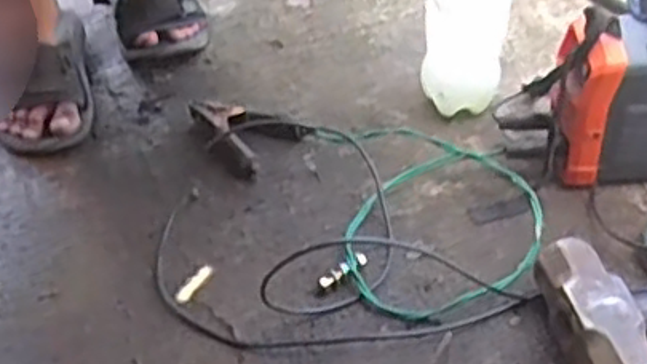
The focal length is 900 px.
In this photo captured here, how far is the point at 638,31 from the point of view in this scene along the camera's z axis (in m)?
0.853

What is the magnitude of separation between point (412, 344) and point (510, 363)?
8.9 cm

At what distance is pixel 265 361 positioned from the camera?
80.9 centimetres

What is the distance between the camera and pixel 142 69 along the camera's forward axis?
1146 millimetres

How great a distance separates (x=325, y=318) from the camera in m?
0.838

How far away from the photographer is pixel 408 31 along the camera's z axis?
116.3 cm

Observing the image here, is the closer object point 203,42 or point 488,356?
point 488,356

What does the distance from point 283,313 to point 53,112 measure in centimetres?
38.4

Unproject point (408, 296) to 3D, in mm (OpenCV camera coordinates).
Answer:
(80, 108, 844)

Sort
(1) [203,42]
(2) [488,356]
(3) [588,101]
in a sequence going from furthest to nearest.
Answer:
(1) [203,42] > (3) [588,101] > (2) [488,356]

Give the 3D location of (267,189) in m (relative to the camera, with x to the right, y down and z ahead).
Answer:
(-0.058, 0.008, 0.964)

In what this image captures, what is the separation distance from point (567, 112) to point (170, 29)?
20.00 inches

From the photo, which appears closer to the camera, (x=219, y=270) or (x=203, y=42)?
(x=219, y=270)

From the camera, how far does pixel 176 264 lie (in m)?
0.895

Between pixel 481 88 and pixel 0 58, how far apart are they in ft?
1.701

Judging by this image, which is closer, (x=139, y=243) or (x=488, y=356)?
(x=488, y=356)

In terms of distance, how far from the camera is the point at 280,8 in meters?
1.218

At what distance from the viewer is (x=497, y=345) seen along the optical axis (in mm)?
796

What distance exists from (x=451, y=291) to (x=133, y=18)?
0.562m

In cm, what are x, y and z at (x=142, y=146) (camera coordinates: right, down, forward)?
(-20.1, -3.9, 104.6)

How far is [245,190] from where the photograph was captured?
0.968m

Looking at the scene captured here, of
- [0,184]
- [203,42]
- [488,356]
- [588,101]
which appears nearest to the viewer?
[488,356]

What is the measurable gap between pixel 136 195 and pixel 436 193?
0.318m
